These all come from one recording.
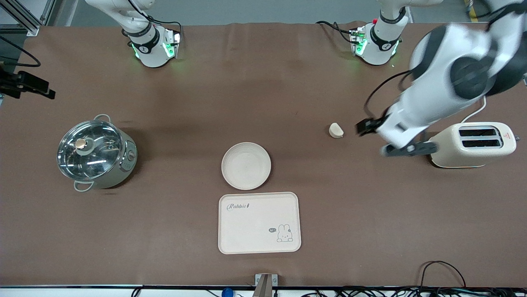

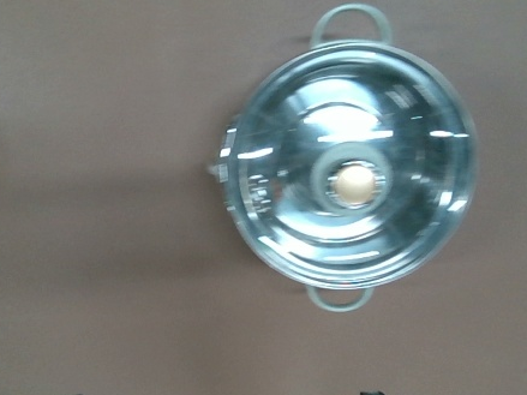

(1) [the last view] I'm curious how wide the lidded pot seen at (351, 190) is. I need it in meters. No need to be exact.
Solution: 0.24 meters
